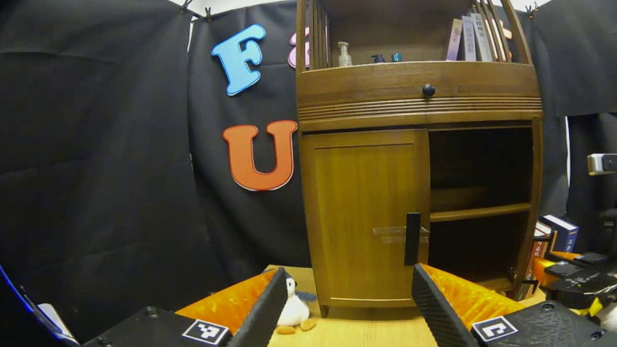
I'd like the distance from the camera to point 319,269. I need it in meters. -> 0.571 meters.
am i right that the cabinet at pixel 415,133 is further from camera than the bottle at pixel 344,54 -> No.
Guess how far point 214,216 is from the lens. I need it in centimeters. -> 103.3 centimeters.
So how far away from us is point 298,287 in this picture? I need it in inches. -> 33.3 inches.
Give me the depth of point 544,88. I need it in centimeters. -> 69.6 centimeters.
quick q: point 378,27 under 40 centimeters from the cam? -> No.
